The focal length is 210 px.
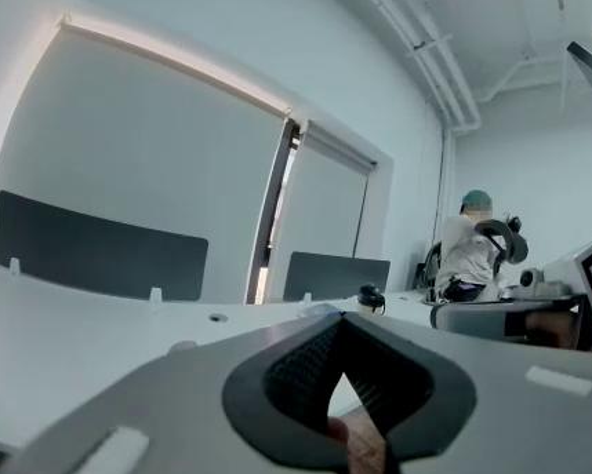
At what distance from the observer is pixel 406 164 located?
1531 millimetres

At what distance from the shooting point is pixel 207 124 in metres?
0.867

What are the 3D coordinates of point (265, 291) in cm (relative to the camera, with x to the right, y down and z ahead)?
(-18.3, 32.2, 125.0)

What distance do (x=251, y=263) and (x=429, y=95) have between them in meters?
2.413

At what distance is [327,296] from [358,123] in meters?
1.074

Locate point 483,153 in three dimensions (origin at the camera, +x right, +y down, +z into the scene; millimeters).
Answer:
(2219, -990, 1744)

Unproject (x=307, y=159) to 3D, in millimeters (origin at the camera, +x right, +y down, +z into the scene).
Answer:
(57, -476, 1227)

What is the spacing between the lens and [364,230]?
158.6cm

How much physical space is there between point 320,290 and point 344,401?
2.316 feet

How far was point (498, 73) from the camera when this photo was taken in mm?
1339

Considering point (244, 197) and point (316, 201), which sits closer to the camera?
point (244, 197)

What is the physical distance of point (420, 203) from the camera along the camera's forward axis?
5.756ft

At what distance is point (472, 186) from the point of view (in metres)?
1.872

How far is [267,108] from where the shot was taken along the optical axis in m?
0.991

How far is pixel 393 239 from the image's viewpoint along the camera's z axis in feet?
5.023

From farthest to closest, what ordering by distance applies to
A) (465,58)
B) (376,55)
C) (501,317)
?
(465,58) > (376,55) > (501,317)

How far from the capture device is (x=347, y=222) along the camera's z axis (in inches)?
60.00

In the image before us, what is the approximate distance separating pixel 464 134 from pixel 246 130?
2691 mm

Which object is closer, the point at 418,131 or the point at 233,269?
the point at 233,269

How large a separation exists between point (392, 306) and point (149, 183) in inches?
54.15

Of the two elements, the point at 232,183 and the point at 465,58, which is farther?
the point at 465,58

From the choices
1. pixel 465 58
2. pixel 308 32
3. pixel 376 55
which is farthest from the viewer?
pixel 465 58

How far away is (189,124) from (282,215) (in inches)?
26.24
